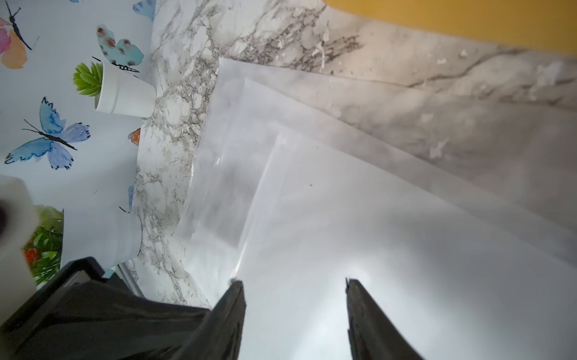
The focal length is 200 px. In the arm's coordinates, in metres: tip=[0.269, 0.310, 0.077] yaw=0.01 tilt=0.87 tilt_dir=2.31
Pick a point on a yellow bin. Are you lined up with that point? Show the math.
Yellow bin: pixel (499, 21)
Spot straight below the gripper: (346, 265)
Gap right in the image ~ 0.089 m
Gap up in the image ~ 0.126 m
Image right, in the arm's axes = (cos(yaw), sin(yaw)) = (cos(0.01), sin(0.01)) = (1.000, 0.010)
Image up, in the arm's axes = (-sin(yaw), cos(yaw)) = (-0.010, 1.000)
Move = gap right * image right + gap up * image up = 0.089 * (1.000, 0.010) + 0.126 * (-0.010, 1.000) = (0.088, 0.127) m
Goal = tip + move = (0.269, 0.310) + (0.088, 0.127) = (0.357, 0.437) m
Distance to move = sqrt(0.088**2 + 0.127**2) = 0.155 m
Lined up (within 0.02 m)? 0.155 >= 0.02, so no
